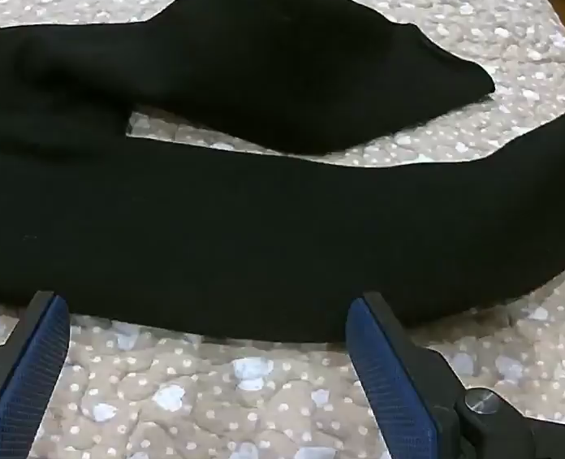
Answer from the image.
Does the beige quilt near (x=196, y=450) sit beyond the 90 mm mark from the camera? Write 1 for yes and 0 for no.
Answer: 1
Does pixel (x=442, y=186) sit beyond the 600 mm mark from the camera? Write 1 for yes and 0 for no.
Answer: 0
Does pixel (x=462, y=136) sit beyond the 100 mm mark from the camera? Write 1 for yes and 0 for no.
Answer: 1
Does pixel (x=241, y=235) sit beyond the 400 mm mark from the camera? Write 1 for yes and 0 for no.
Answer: 0
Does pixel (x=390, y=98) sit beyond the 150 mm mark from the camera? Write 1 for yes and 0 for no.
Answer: 1
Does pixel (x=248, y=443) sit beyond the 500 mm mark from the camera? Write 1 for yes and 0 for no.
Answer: 0
